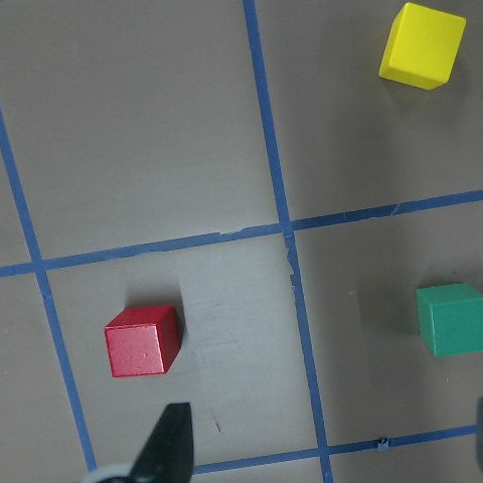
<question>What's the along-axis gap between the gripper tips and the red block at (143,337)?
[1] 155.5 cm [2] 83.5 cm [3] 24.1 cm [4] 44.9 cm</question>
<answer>3</answer>
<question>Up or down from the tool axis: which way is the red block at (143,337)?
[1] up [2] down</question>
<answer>2</answer>
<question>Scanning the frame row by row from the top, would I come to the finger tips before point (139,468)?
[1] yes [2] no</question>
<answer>1</answer>
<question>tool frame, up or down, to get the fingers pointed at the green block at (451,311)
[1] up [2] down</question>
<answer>2</answer>
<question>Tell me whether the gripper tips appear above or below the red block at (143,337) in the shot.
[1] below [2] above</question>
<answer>1</answer>
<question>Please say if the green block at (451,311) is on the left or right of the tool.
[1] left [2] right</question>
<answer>2</answer>
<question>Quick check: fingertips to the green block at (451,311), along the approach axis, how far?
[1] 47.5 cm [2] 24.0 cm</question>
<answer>2</answer>
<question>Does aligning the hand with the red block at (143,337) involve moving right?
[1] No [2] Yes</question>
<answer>1</answer>
